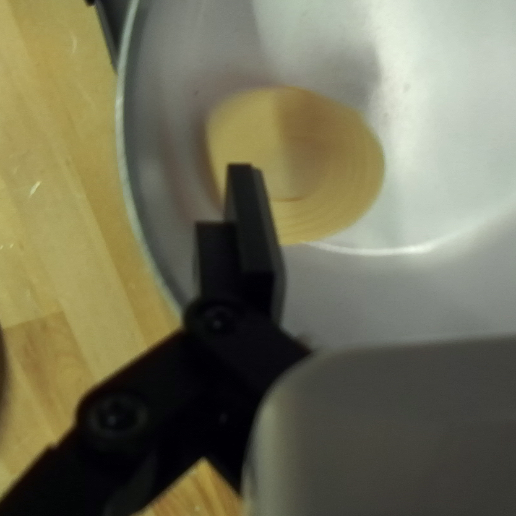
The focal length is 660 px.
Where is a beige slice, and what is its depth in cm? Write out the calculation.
Position in the image: (283, 129)
Opposite edges: (281, 86), (314, 239)
Apparent size = sqrt((314 - 281)^2 + (239 - 86)^2) = 157 px
Real size: about 5.4 cm
Depth = focal length * real size / apparent size = 660 * 5.4 / 157 = 22.7 cm
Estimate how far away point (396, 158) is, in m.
0.235
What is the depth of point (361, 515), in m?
0.062
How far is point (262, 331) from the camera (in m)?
0.100
